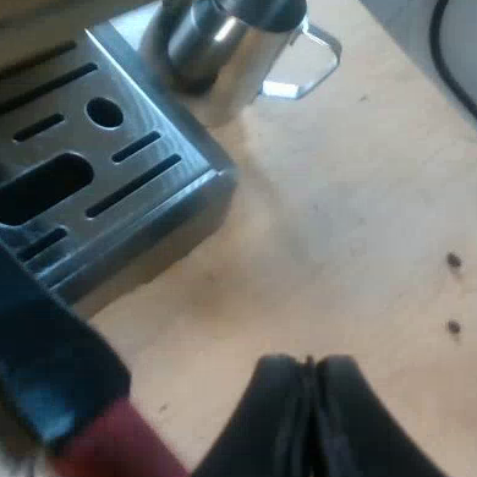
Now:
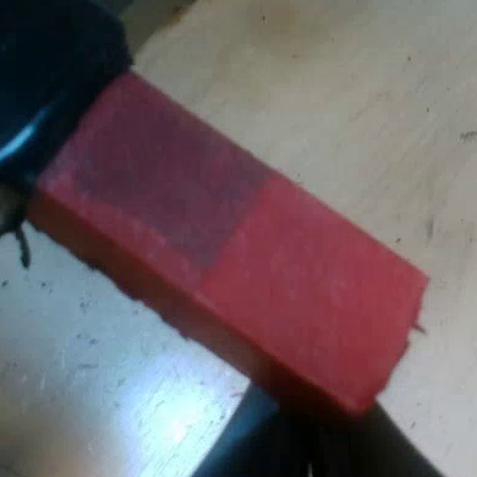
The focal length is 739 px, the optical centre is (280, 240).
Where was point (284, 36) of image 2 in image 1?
[212, 318]
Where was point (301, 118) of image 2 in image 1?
[214, 384]
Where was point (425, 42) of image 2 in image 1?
[319, 342]
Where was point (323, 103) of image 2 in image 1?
[233, 375]
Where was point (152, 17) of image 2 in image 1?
[117, 289]
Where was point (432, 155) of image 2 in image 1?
hidden
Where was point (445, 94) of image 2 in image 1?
hidden
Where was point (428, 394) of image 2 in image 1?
out of view
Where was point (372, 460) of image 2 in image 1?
on the gripper
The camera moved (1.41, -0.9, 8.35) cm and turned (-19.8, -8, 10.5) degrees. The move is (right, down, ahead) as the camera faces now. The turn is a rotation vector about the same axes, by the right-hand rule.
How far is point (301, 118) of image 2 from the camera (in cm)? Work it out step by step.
Same point in image 1: (214, 384)
Lens distortion: small
Corrected for the turn = (214, 384) rotated by (19.8, 8, -10.5) degrees = (322, 127)
Parallax in x = 322 - 301 = 21 px
Pixels from centre = 322 - 280 = 42 px
Depth = (focal length × move right - pixels from centre × move ahead) / parallax = (739 × 1.41 - 42 × 8.35) / 21 = (1041.99 - 350.7) / 21 = 691.29 / 21 = 32.9 cm
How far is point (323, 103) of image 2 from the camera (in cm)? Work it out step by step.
Same point in image 1: (233, 375)
Lens distortion: small
Corrected for the turn = (233, 375) rotated by (19.8, 8, -10.5) degrees = (339, 115)
Parallax in x = 339 - 323 = 16 px
Pixels from centre = 339 - 280 = 59 px
Depth = (focal length × move right - pixels from centre × move ahead) / parallax = (739 × 1.41 - 59 × 8.35) / 16 = (1041.99 - 492.65) / 16 = 549.34 / 16 = 34.3 cm
